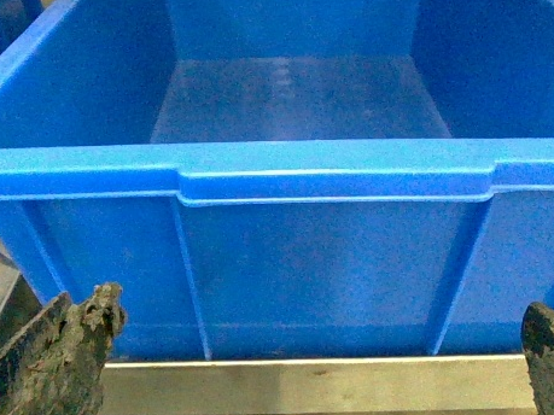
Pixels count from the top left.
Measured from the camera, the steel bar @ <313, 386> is 285 mm away.
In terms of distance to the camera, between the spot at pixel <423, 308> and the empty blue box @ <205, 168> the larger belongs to the spot at pixel <423, 308>.
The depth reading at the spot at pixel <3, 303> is 333 mm.
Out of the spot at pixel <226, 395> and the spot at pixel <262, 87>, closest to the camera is the spot at pixel <226, 395>.
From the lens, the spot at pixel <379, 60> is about 628 mm away.
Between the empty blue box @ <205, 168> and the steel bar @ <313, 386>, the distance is 169 mm.
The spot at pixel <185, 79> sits 604 mm from the camera.
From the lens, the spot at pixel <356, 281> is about 238 mm away.
